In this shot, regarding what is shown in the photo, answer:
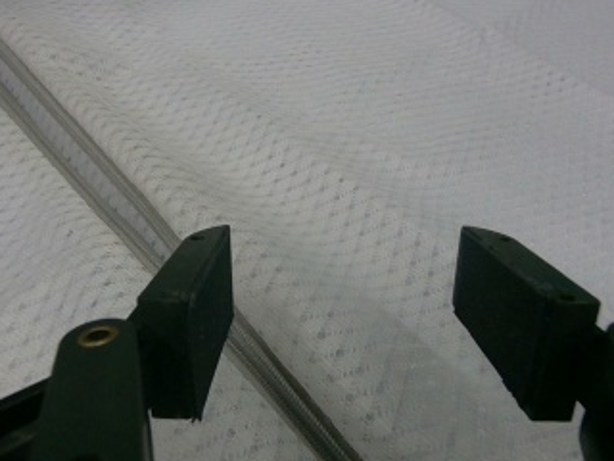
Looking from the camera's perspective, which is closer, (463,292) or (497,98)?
(463,292)

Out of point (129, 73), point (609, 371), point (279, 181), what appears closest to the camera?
point (609, 371)

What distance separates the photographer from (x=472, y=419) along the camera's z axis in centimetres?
12.2

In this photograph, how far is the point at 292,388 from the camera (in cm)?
12.5

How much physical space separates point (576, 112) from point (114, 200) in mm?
219

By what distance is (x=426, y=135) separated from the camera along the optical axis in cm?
19.4

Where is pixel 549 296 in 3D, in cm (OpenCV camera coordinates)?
(4.1, 1.1, 7.0)

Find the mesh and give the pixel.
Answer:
[478, 116]

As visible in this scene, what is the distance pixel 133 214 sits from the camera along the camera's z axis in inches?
6.10

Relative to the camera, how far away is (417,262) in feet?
0.50

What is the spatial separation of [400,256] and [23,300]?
130 millimetres

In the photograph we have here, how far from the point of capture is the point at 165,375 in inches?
2.78

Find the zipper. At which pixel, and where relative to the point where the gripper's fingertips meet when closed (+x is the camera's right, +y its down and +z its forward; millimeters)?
[93, 181], offset (-93, -26, 51)

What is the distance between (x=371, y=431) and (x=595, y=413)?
0.06 m

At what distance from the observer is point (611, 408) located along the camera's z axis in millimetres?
62

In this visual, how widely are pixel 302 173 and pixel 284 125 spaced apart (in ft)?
0.10

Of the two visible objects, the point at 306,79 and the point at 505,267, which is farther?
the point at 306,79

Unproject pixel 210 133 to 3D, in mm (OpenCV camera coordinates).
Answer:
(-43, -43, 186)

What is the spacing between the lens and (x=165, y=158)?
16.3cm
